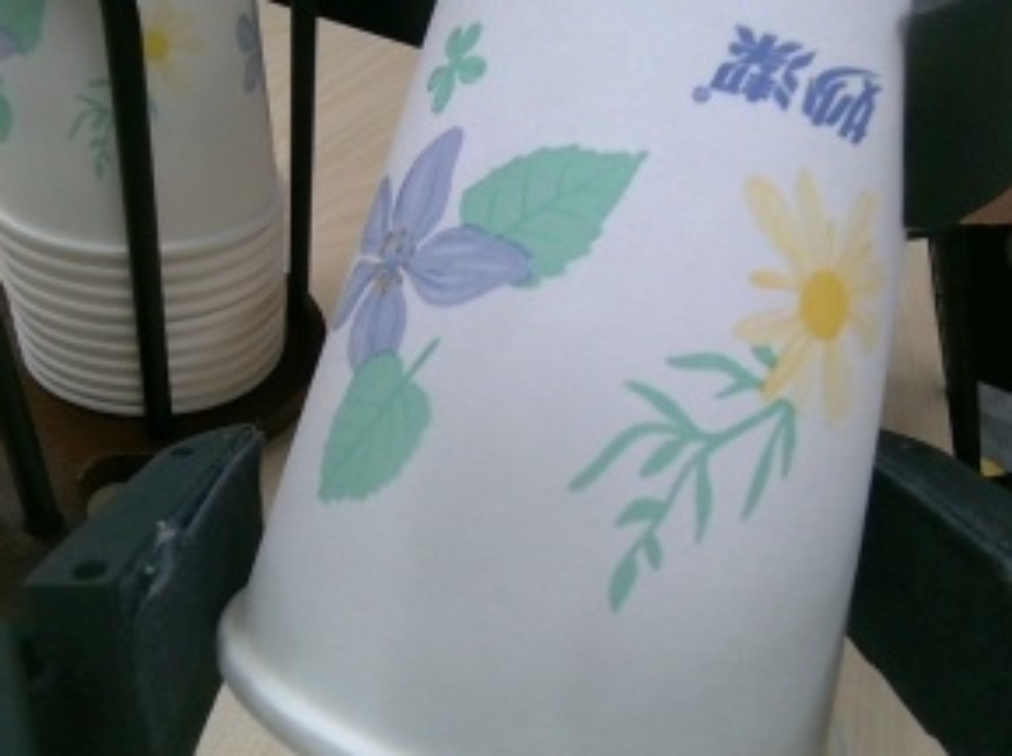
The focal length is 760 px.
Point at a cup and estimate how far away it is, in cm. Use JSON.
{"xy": [562, 435], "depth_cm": 5.9}
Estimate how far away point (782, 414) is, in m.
0.06
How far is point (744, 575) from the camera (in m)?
0.06
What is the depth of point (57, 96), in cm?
15.0
